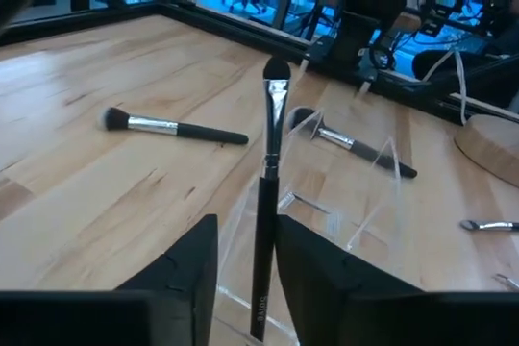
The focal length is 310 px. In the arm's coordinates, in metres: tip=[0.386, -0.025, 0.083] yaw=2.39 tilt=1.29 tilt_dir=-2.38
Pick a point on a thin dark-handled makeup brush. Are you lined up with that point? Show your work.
Thin dark-handled makeup brush: pixel (266, 183)
Going straight down, the gripper lands at: (248, 230)
Gap right in the picture ≈ 0.002 m
Gap up in the picture ≈ 0.003 m
Picture right, in the arm's axes = (cos(yaw), sin(yaw)) = (cos(2.39), sin(2.39)) = (-0.731, 0.683)
Picture up, in the arm's axes = (-sin(yaw), cos(yaw)) = (-0.683, -0.731)
Move = gap right * picture right + gap up * picture up = 0.002 * (-0.731, 0.683) + 0.003 * (-0.683, -0.731) = (-0.004, -0.001) m
New position = tip + move = (0.386, -0.025) + (-0.004, -0.001) = (0.382, -0.026) m
Length of the move = sqrt((-0.004)^2 + (-0.001)^2) = 0.004 m
Lined up (within 0.02 m)? 0.004 < 0.02, so yes
